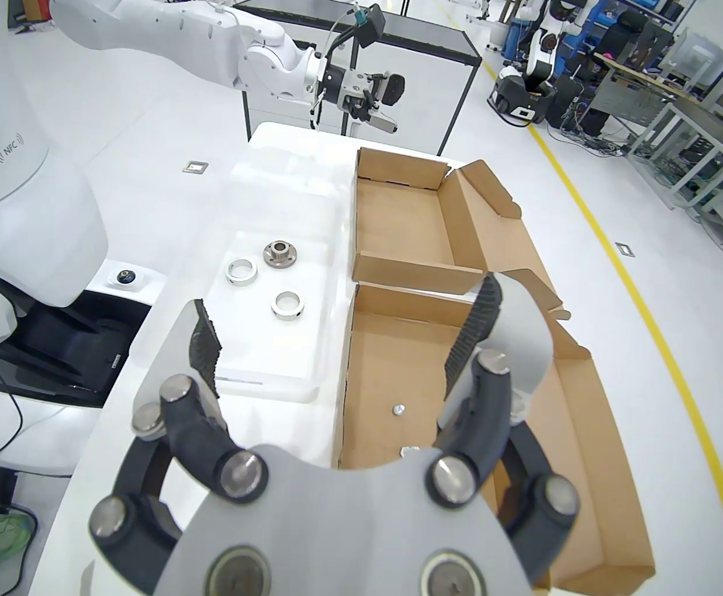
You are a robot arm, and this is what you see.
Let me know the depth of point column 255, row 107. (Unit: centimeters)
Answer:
around 92.7 cm
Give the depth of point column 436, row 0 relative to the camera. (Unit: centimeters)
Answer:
around 427.4 cm
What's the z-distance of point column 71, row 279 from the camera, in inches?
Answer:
around 14.4 in
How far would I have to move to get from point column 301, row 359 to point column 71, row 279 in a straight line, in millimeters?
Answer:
around 347 mm
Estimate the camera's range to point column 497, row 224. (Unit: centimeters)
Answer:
around 67.8 cm
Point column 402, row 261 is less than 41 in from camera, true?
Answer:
yes
